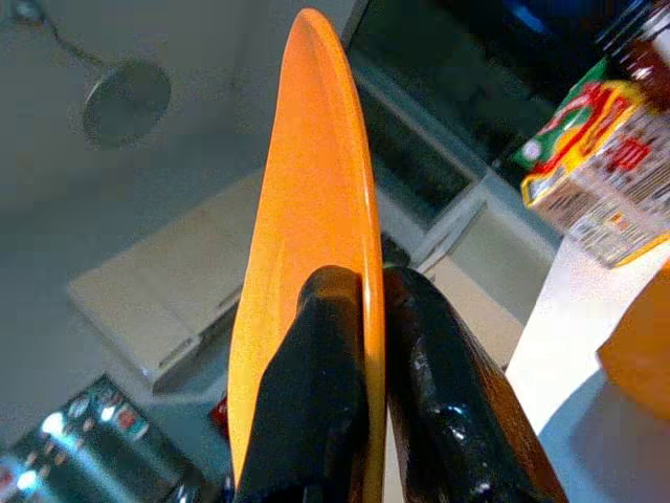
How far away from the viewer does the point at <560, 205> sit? 46.3 cm
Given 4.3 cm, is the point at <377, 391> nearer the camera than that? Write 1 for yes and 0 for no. 0
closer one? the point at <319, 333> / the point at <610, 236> the point at <319, 333>
